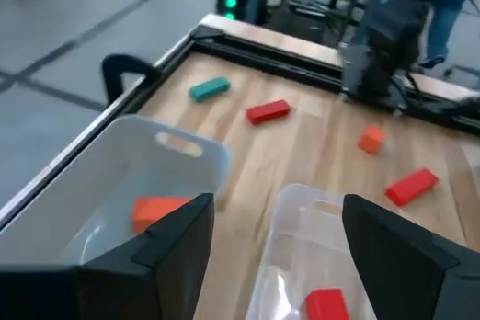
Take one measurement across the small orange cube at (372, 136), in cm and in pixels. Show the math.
True size: about 4.4 cm
Edge pixels: (366, 151), (377, 127)
Size in pixels = sqrt((377 - 366)^2 + (151 - 127)^2) = 26 px
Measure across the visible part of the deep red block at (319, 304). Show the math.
True size: about 3.8 cm
Edge pixels: (305, 304), (345, 304)
Size in pixels = 345 - 305 = 40 px
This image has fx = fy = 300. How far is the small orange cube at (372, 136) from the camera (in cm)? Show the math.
Distance = focal length * true size / size in pixels = 300 * 4.4 / 26 = 50.8 cm
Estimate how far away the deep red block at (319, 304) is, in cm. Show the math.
Distance = focal length * true size / size in pixels = 300 * 3.8 / 40 = 28.5 cm
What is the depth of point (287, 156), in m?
0.451
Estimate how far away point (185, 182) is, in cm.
38.4
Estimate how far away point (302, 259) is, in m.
0.345
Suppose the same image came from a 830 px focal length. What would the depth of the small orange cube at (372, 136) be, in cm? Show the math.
Distance = focal length * true size / size in pixels = 830 * 4.4 / 26 = 140.5 cm
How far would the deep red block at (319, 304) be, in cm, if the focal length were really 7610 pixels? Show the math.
Distance = focal length * true size / size in pixels = 7610 * 3.8 / 40 = 723.0 cm
